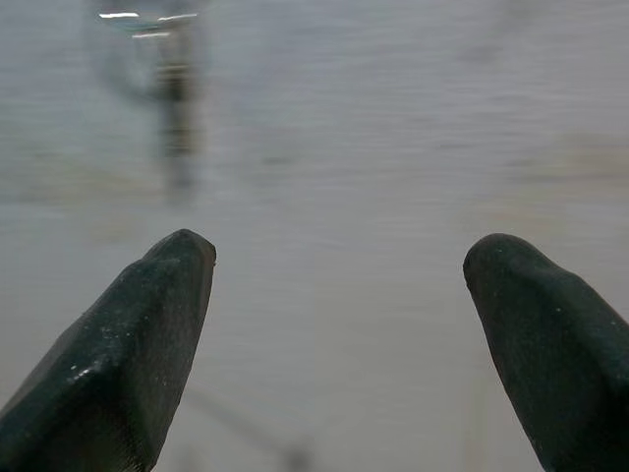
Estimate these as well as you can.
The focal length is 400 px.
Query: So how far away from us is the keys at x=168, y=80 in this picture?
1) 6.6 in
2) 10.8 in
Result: 1)
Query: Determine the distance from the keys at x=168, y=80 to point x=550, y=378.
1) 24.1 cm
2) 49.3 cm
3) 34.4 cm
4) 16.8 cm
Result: 4)
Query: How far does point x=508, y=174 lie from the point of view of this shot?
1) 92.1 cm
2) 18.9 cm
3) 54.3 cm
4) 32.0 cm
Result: 2)
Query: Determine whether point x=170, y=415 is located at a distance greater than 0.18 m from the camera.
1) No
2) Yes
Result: 1)
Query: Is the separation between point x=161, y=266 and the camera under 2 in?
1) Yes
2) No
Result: 2)
